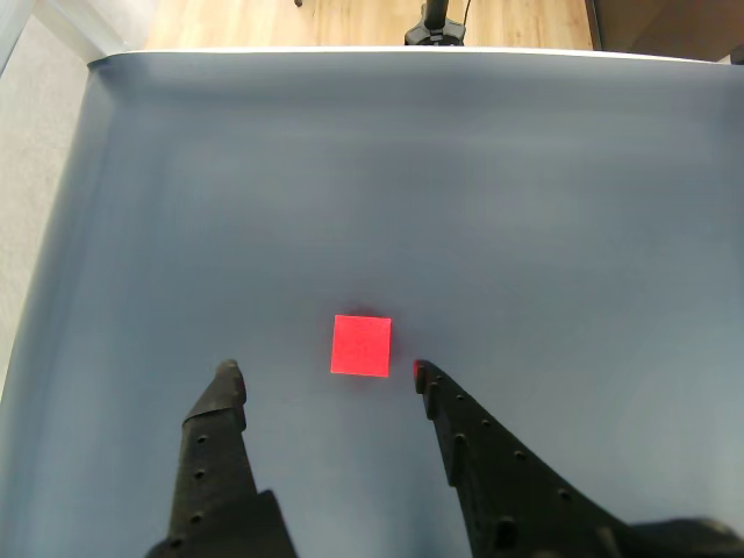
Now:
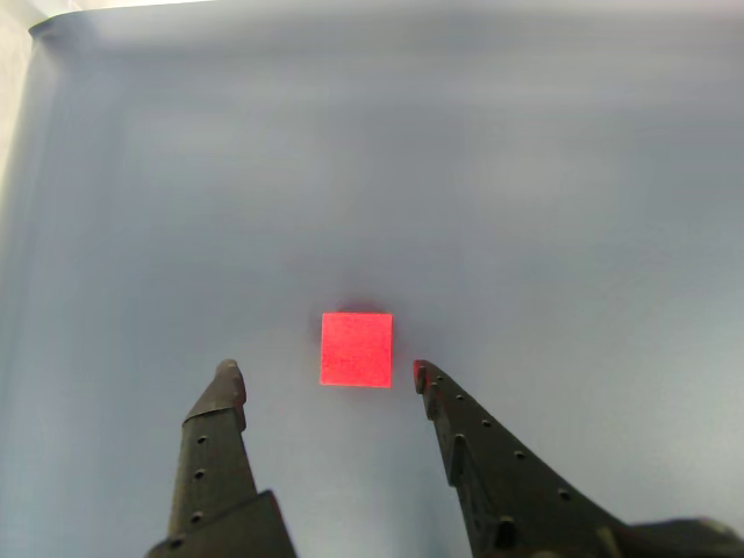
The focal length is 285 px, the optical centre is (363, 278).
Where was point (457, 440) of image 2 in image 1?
on the gripper
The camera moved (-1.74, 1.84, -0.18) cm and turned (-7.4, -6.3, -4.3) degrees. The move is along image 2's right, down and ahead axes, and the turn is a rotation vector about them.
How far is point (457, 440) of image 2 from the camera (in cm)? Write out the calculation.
In image 1: it moves with the camera, so can't triangulate
Depth ≈ 8.0 cm
